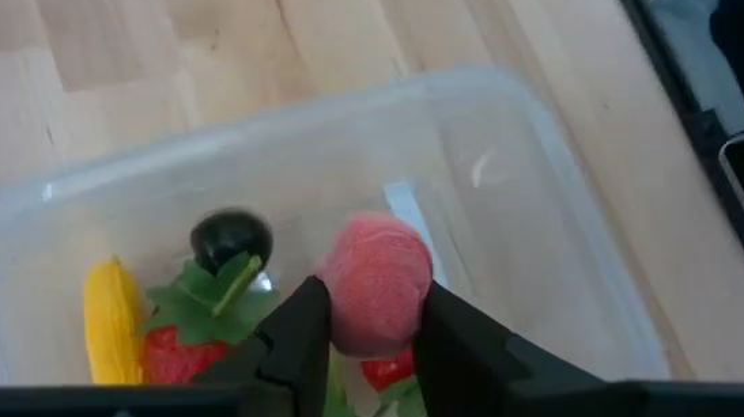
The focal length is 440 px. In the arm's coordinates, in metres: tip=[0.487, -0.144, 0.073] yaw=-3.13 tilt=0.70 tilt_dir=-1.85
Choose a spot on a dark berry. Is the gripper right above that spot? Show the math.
Dark berry: at (230, 235)
Going straight down, the gripper lands at: (368, 295)
Offset right in the picture ≈ -0.035 m
Offset up in the picture ≈ 0.021 m
Picture right, in the arm's axes = (cos(yaw), sin(yaw)) = (cos(-3.13), sin(-3.13)) = (-1.000, -0.012)
Picture up, in the arm's axes = (-sin(yaw), cos(yaw)) = (0.012, -1.000)
Move = offset right · picture right + offset up · picture up = -0.035 · (-1.000, -0.012) + 0.021 · (0.012, -1.000) = (0.035, -0.021) m
New position = tip + move = (0.487, -0.144) + (0.035, -0.021) = (0.522, -0.165) m
Distance to move = √(0.035² + (-0.021)²) = 0.041 m
Lined up (within 0.02 m)? 0.041 ≥ 0.02, so no
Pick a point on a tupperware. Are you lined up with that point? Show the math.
Tupperware: at (528, 174)
Going straight down, the gripper lands at: (368, 295)
Offset right in the picture ≈ 0.093 m
Offset up in the picture ≈ 0.063 m
Picture right, in the arm's axes = (cos(yaw), sin(yaw)) = (cos(-3.13), sin(-3.13)) = (-1.000, -0.012)
Picture up, in the arm's axes = (-sin(yaw), cos(yaw)) = (0.012, -1.000)
Move = offset right · picture right + offset up · picture up = 0.093 · (-1.000, -0.012) + 0.063 · (0.012, -1.000) = (-0.092, -0.064) m
New position = tip + move = (0.487, -0.144) + (-0.092, -0.064) = (0.395, -0.208) m
Distance to move = √((-0.092)² + (-0.064)²) = 0.112 m
Lined up (within 0.02 m)? 0.112 ≥ 0.02, so no
